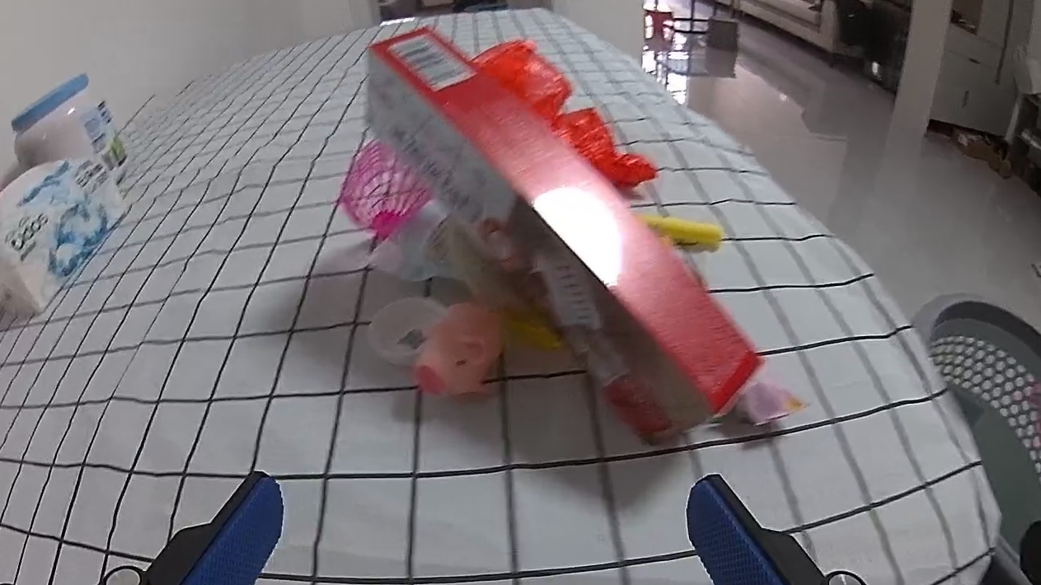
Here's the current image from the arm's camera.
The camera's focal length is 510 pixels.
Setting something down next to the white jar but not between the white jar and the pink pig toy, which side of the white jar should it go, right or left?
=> Left
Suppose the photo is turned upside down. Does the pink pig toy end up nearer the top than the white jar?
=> Yes
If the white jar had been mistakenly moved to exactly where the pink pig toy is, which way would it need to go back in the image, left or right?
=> Left
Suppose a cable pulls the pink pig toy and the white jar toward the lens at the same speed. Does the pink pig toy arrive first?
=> Yes
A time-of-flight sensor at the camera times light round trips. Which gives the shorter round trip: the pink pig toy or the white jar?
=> The pink pig toy
